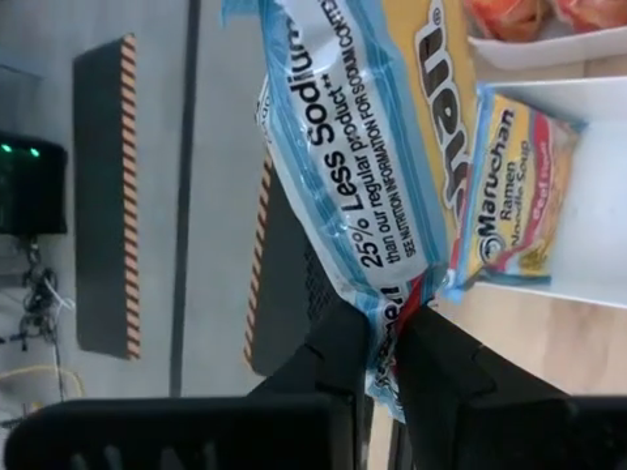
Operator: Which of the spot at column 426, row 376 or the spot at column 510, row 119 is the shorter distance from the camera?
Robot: the spot at column 426, row 376
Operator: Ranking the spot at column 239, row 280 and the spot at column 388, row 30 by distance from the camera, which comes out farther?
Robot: the spot at column 239, row 280
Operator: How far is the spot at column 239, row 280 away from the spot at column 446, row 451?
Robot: 157.9 centimeters
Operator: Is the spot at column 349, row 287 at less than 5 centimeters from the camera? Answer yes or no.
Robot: no
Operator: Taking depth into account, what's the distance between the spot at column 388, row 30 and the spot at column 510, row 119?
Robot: 21.1 centimeters
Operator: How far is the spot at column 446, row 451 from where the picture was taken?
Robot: 6.2 centimeters
